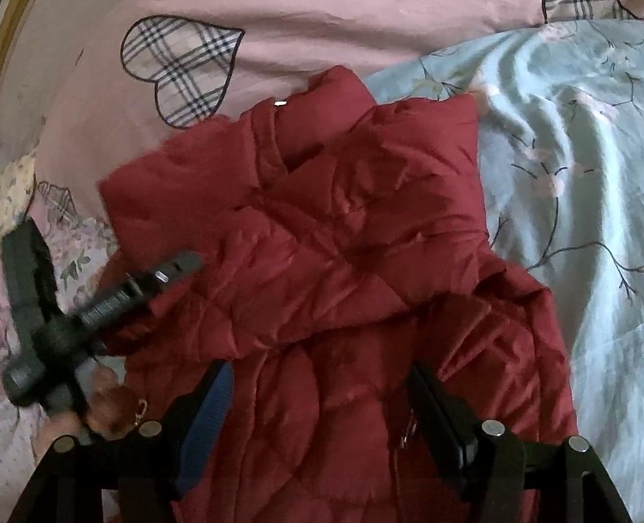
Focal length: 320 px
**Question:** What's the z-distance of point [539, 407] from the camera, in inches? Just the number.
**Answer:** 4.3

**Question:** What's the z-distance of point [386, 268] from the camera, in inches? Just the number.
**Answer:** 8.1

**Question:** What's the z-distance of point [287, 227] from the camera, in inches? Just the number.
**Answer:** 11.2

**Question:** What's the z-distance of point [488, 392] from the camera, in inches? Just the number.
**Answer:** 5.0

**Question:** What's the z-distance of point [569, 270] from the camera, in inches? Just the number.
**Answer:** 6.3

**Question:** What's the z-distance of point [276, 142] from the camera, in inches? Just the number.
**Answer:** 13.7

